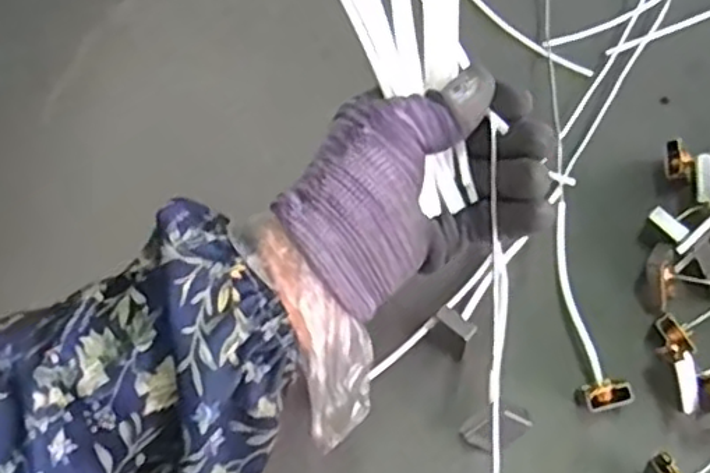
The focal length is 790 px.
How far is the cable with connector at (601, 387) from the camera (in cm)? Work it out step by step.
Endpoints: (558, 197), (631, 403)
True span: about 14.1 cm
Apparent span = sqrt((631 - 558)^2 + (403 - 197)^2) = 219 px
Distance from the camera = focal length * true span / apparent span = 790 * 14.1 / 219 = 50.9 cm
